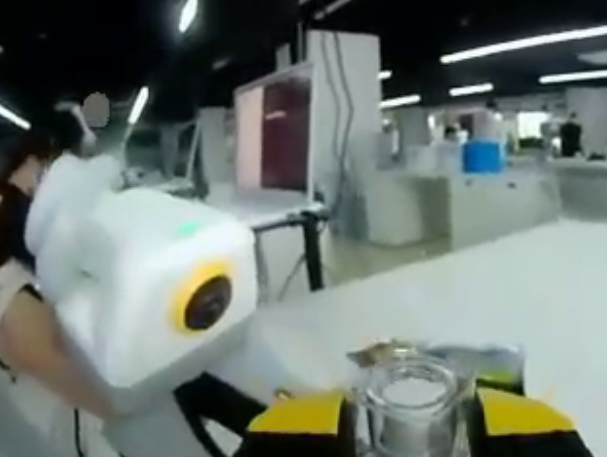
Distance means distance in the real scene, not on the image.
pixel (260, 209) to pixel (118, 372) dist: 0.58 m
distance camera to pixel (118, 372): 0.12 m
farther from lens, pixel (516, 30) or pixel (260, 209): pixel (516, 30)
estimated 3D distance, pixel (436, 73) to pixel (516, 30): 1.18 m
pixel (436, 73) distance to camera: 4.83 m
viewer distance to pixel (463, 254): 0.79 m
